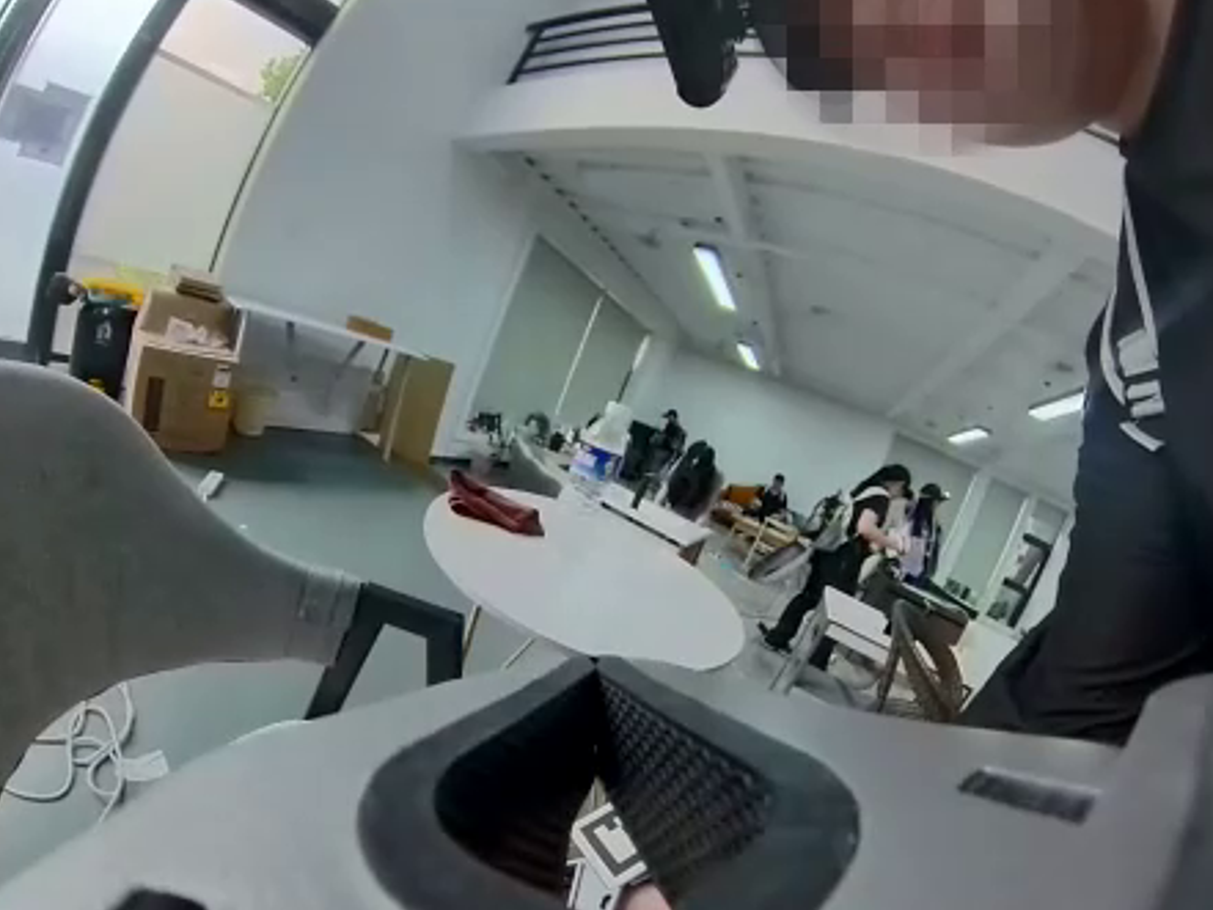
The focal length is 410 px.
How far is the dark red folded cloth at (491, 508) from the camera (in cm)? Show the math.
Actual span ~ 15.4 cm
Endpoints: (447, 487), (543, 534)
Span in the image = sqrt((543 - 447)**2 + (534 - 487)**2) = 107 px
Depth = focal length * actual span / span in the image = 410 * 15.4 / 107 = 59.0 cm
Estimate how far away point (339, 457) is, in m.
2.352
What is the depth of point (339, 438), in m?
2.668
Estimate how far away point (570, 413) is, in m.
5.321
